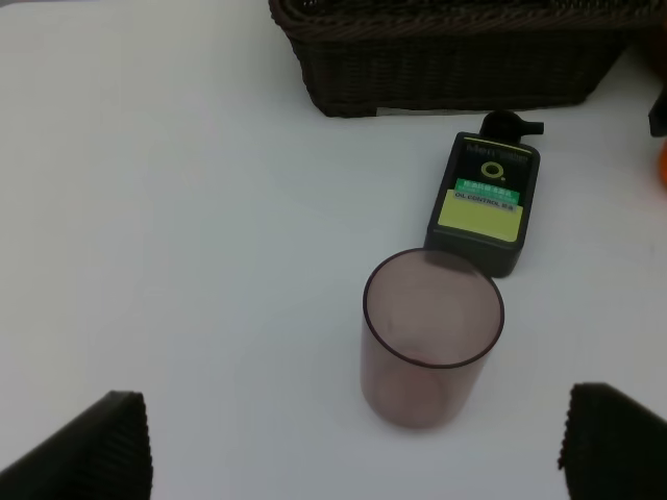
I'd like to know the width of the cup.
6.3 centimeters

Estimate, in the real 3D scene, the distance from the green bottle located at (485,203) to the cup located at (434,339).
10.9 centimeters

